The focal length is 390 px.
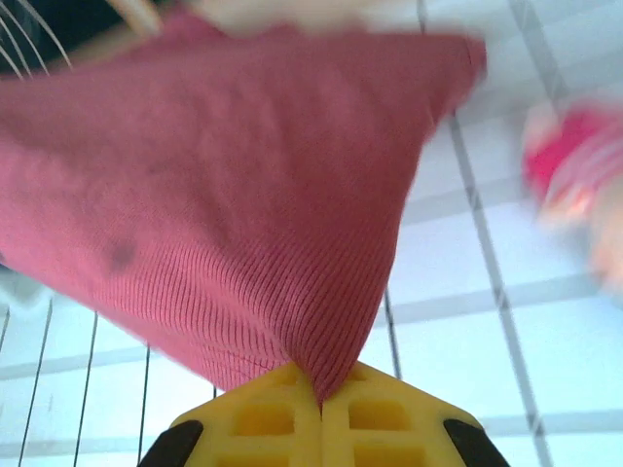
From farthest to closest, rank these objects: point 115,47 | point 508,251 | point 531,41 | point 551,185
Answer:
point 115,47
point 531,41
point 508,251
point 551,185

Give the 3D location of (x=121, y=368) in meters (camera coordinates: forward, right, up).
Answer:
(0.474, -0.236, -0.162)

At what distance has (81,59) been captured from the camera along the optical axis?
56.6 cm

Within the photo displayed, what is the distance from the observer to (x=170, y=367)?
44.5 cm

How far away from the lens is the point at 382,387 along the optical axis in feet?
0.240

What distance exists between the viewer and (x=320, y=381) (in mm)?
76

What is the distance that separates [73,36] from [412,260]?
1.807 feet

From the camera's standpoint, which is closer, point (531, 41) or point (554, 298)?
point (554, 298)

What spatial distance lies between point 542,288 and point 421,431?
0.319 metres

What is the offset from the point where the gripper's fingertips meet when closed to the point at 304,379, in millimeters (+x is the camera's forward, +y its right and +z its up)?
(-15, -3, 5)

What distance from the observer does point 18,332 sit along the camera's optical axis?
57.6 centimetres

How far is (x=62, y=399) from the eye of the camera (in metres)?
0.496

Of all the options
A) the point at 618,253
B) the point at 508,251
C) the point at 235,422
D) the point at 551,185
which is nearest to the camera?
the point at 235,422

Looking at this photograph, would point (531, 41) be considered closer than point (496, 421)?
No

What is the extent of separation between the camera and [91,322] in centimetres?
52.1

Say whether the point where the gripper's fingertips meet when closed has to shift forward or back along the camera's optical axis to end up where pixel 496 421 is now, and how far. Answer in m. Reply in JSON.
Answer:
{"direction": "forward", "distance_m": 0.211}

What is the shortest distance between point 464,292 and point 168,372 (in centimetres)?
33.7

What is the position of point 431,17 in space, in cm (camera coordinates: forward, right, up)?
(46.6, 14.7, 27.0)

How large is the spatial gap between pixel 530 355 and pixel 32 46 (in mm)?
722

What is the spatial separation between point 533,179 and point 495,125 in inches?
3.55

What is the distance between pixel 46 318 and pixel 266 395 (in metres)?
0.629

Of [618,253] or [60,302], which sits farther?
[60,302]

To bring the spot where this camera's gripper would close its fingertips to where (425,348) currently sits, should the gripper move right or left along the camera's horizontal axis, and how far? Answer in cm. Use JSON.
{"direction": "right", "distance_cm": 10.1}

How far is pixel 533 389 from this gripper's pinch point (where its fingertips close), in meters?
0.286

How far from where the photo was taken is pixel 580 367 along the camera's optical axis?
29.5 centimetres

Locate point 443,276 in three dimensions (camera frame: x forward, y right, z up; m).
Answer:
(0.359, 0.124, -0.037)

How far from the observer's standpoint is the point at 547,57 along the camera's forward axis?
0.389m
